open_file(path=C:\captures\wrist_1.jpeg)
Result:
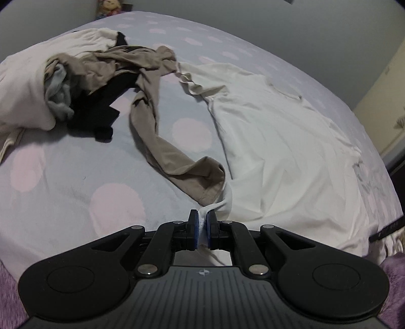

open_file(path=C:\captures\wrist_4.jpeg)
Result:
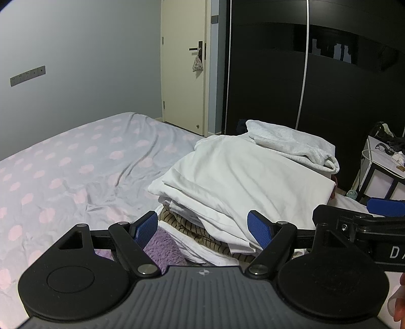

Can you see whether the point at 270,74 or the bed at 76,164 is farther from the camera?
The point at 270,74.
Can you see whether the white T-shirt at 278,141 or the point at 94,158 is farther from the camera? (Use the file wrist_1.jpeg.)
The white T-shirt at 278,141.
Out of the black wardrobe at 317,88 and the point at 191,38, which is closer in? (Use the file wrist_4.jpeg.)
The black wardrobe at 317,88.
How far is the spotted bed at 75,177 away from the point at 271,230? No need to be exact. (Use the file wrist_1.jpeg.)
22 centimeters.
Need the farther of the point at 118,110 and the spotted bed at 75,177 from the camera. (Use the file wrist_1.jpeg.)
The point at 118,110.
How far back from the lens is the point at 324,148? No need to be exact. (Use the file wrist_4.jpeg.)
52 centimeters.
